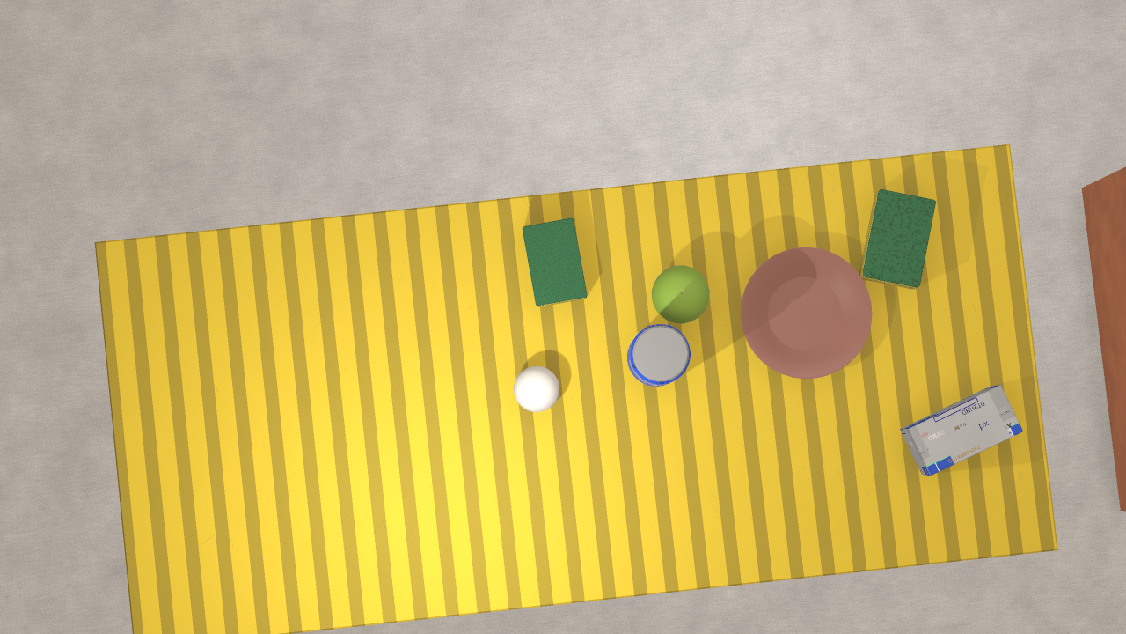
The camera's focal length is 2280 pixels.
The plate located at (806, 313) lies at a distance from the sponge located at (897, 239) of about 0.15 m.
Judging by eye, the box located at (961, 430) is 2.76 m from the camera.
Seen from the camera, of the point at (1115, 266) and the sponge located at (897, 239) the further one is the point at (1115, 266).
The plate located at (806, 313) is at a depth of 2.84 m.
Comparing the point at (902, 235) and the point at (335, 93), the more distant object is the point at (335, 93).
The scene depth at the point at (683, 342) is 2.69 m.
In camera coordinates, the point at (777, 359) has a depth of 2.82 m.
Seen from the camera, the point at (915, 148) lies at a depth of 3.73 m.
